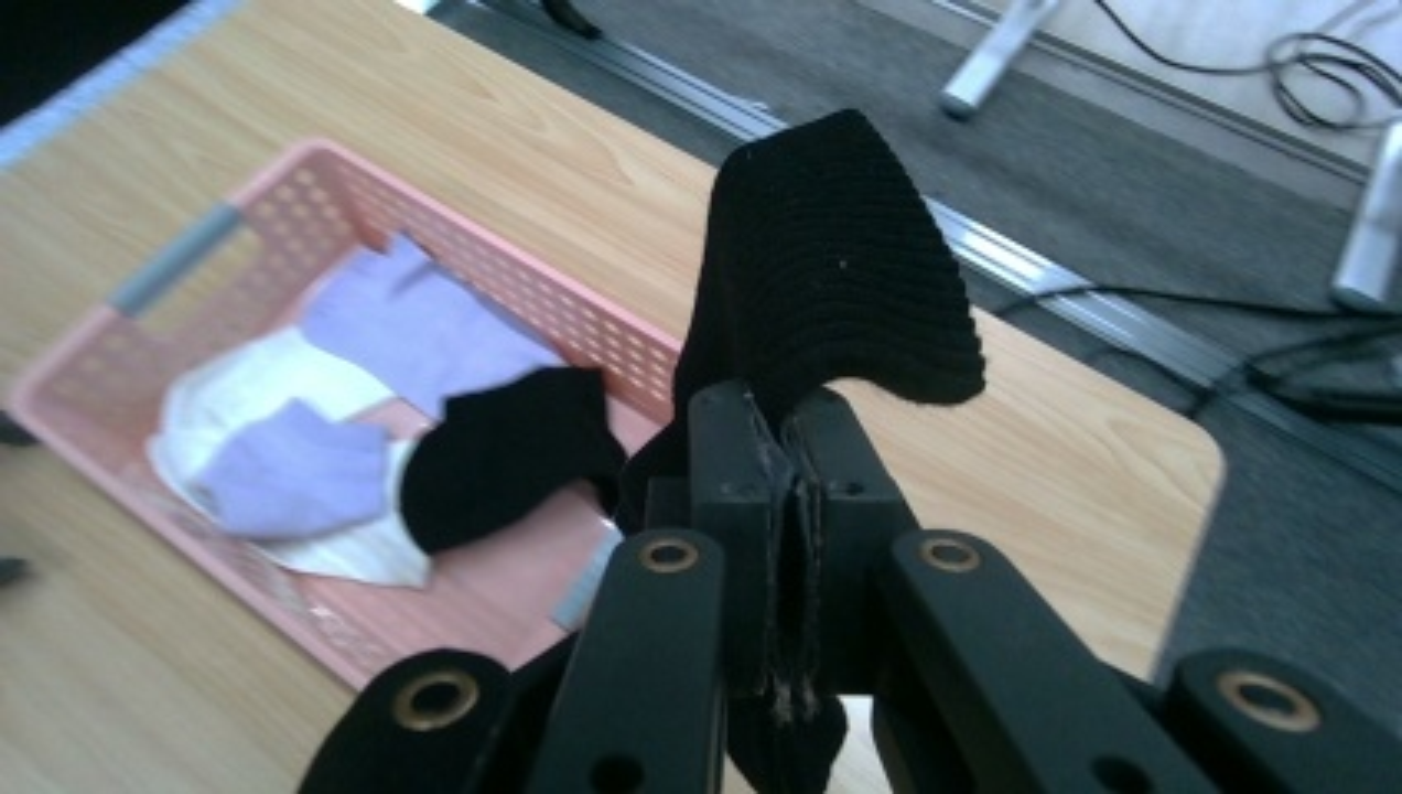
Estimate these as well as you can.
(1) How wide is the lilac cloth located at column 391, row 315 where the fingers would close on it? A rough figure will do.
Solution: It's about 0.08 meters across.
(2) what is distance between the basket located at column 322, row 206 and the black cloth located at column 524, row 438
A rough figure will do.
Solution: It comes to 0.20 meters.
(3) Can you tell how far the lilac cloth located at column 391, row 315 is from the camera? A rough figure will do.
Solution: It's roughly 0.45 meters from the lens.
